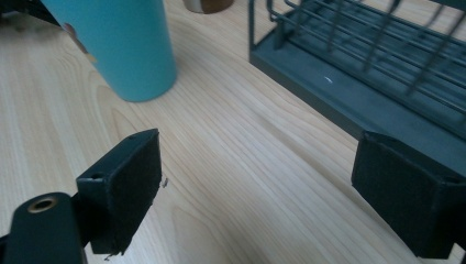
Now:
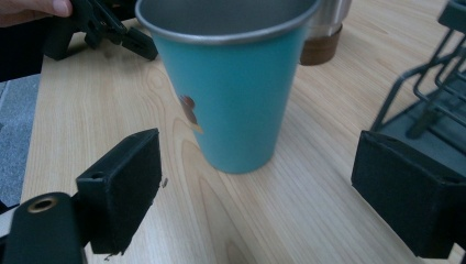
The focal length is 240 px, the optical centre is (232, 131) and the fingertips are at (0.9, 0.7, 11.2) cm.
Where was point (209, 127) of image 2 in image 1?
[101, 53]
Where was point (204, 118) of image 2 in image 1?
[93, 44]
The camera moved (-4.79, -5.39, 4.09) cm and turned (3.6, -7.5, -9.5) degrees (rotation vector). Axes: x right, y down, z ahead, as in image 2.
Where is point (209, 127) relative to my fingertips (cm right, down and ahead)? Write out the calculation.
In image 1: (101, 53)
Lens distortion: small
Corrected for the turn = (101, 53) rotated by (-3.6, 7.5, 9.5) degrees = (153, 57)
Shift in y = 57 − 127 = -70 px
Pixels from centre = 57 − 131 = -74 px
Depth = (focal length × move down − pixels from centre × move ahead) ÷ shift = (240 × (-5.39) − (-74) × 4.09) ÷ (-70) = (-1293.6 − (-302.66)) ÷ (-70) = -990.94 ÷ (-70) = 14.2 cm
Right of the camera = (x − centre x) × depth ÷ focal length = (209 − 232) × 14.2 ÷ 240 = -1.4 cm
Down from the camera = (y − centre y) × depth ÷ focal length = (127 − 131) × 14.2 ÷ 240 = -0.2 cm
From the fingertips = (right, down, depth) − fingertips = (-1.4, -0.2, 14.2) − (0.9, 0.7, 11.2) = (-2.3, -0.9, 3.0) cm
Would the fingertips close on that exact spot? no
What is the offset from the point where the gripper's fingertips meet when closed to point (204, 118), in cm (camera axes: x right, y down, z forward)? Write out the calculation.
In image 1: (93, 44)
Lens distortion: small
Corrected for the turn = (93, 44) rotated by (-3.6, 7.5, 9.5) degrees = (148, 48)
Shift in y = 48 − 118 = -70 px
Pixels from centre = 48 − 131 = -83 px
Depth = (focal length × move down − pixels from centre × move ahead) ÷ shift = (240 × (-5.39) − (-83) × 4.09) ÷ (-70) = (-1293.6 − (-339.47)) ÷ (-70) = -954.13 ÷ (-70) = 13.6 cm
Right of the camera = (x − centre x) × depth ÷ focal length = (204 − 232) × 13.6 ÷ 240 = -1.6 cm
Down from the camera = (y − centre y) × depth ÷ focal length = (118 − 131) × 13.6 ÷ 240 = -0.7 cm
From the fingertips = (right, down, depth) − fingertips = (-1.6, -0.7, 13.6) − (0.9, 0.7, 11.2) = (-2.5, -1.4, 2.4) cm
Would the fingertips close on that exact spot? no
